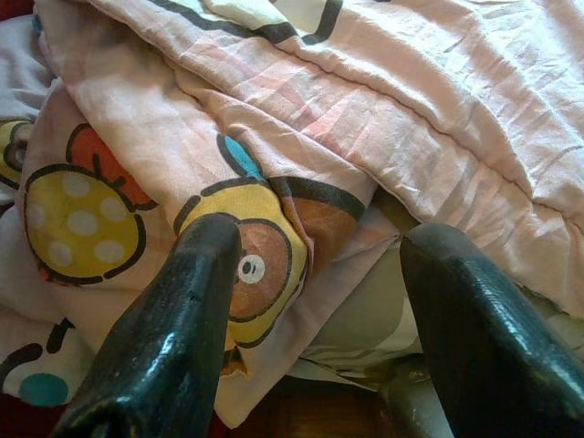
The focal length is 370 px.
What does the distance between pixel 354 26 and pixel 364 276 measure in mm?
160

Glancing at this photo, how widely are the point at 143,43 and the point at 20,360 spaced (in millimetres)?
198

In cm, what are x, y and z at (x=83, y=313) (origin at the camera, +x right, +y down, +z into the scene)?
(-11.8, 5.3, 20.4)

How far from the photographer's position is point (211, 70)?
0.189 metres

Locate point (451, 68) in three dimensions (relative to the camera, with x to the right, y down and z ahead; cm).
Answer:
(10.9, -10.5, 25.2)

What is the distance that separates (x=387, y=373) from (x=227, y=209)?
0.669 feet

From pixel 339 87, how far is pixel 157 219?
4.95 inches

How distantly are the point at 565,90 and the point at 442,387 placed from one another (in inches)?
10.31

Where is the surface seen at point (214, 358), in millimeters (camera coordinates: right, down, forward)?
(-16, 28, 75)

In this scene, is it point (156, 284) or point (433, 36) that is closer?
point (156, 284)

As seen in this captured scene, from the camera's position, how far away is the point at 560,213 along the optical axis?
216 millimetres

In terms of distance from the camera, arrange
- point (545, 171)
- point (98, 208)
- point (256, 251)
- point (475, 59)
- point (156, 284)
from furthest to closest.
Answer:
point (475, 59) > point (545, 171) > point (98, 208) > point (256, 251) > point (156, 284)

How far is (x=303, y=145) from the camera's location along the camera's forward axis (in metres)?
0.187

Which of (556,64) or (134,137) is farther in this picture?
(556,64)

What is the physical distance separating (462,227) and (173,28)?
0.641ft

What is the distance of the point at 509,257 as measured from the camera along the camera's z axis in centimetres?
21.7

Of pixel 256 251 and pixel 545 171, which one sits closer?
pixel 256 251

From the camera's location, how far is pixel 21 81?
0.809ft

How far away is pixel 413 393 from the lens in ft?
0.836

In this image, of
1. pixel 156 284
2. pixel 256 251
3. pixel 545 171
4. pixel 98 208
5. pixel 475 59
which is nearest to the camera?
pixel 156 284

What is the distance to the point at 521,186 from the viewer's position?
21.7 cm

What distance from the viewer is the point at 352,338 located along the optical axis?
25.9 centimetres

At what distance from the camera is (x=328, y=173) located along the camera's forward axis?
0.189m
